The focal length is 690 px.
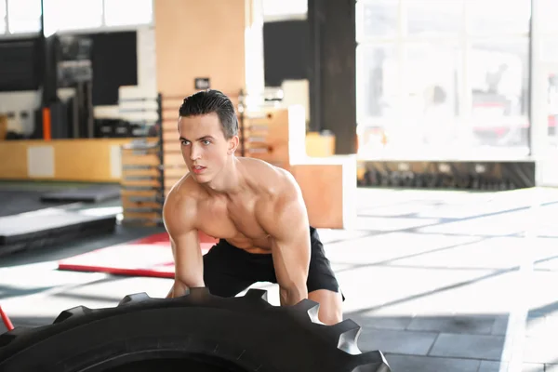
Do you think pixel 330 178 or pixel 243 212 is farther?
pixel 330 178

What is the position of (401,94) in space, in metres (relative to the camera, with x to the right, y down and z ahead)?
(2.03, -1.52, 11.51)

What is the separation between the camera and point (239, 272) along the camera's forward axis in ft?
9.17

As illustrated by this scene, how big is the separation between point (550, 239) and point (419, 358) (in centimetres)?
353

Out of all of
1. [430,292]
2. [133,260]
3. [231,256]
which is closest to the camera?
[231,256]

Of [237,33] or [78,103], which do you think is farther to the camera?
[78,103]

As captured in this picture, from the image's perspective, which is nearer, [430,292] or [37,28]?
[430,292]

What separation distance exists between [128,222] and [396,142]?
568cm

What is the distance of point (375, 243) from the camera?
600cm

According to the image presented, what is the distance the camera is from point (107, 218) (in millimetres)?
6848

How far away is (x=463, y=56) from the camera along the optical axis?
11.2 metres

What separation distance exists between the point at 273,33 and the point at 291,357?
11.0m

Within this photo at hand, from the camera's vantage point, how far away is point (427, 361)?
2936mm

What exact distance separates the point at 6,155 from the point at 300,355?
1269 cm

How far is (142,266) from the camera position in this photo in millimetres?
4930

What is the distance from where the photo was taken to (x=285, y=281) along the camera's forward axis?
7.58 ft

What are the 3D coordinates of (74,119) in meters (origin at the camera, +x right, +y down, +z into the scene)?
(-3.76, -1.22, 12.78)

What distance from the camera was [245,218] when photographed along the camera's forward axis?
7.66 ft

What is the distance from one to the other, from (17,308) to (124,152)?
12.3 ft

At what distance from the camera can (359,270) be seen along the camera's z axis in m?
4.93

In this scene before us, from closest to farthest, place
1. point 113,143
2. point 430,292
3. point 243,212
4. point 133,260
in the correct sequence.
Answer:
point 243,212 < point 430,292 < point 133,260 < point 113,143

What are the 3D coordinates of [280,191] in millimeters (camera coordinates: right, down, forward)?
(5, 17, 2256)

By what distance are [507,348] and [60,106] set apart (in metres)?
11.0
